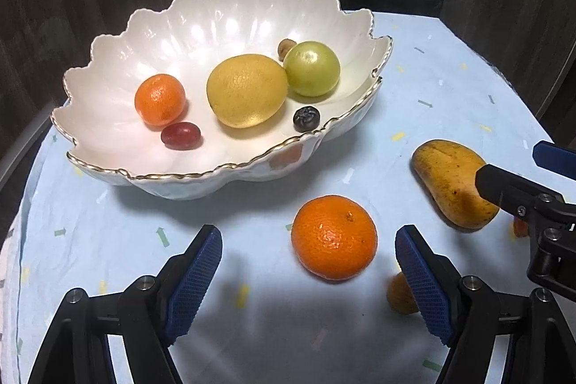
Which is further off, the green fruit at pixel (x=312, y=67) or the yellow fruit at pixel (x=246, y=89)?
The green fruit.
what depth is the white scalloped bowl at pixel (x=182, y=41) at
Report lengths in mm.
267 millimeters.
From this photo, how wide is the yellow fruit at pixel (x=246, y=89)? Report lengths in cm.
5.8 centimeters.
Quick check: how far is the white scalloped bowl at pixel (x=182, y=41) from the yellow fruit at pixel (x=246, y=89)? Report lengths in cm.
16.3 centimeters.
